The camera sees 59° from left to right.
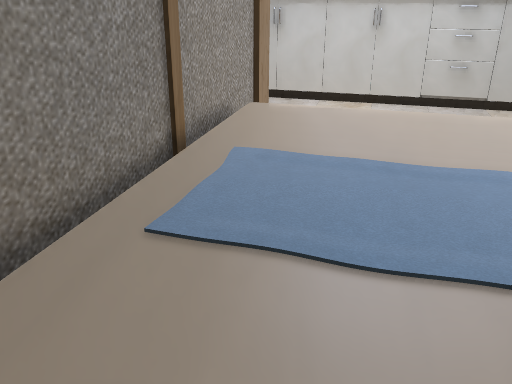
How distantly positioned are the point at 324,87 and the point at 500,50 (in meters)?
1.347

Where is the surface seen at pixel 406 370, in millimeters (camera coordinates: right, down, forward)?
(99, 117, 299)

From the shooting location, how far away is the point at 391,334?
0.331 metres

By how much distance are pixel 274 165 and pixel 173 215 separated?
0.206 metres

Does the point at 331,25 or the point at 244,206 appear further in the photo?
the point at 331,25

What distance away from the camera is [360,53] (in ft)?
12.137

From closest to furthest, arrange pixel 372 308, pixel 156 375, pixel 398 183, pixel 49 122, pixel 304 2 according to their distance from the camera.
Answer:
pixel 156 375
pixel 372 308
pixel 49 122
pixel 398 183
pixel 304 2

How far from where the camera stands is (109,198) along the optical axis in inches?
25.09

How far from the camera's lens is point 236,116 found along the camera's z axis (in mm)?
950

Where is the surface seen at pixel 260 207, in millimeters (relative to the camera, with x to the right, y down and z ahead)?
(5, 18, 524)

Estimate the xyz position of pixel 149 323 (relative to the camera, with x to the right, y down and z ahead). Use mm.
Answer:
(-80, 98, 341)

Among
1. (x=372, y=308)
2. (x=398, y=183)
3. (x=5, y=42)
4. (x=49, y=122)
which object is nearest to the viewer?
(x=372, y=308)

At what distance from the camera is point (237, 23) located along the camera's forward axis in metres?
1.098

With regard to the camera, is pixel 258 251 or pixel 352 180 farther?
pixel 352 180

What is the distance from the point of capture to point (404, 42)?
3.583 m

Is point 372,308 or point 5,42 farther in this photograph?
point 5,42

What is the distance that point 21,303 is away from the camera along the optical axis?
36.2 centimetres

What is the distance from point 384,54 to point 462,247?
3.516m

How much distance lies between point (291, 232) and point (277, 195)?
0.322ft

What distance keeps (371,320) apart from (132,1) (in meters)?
0.538

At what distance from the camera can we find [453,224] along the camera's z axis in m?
0.486

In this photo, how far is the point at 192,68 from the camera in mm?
867

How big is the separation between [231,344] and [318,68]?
3733 mm
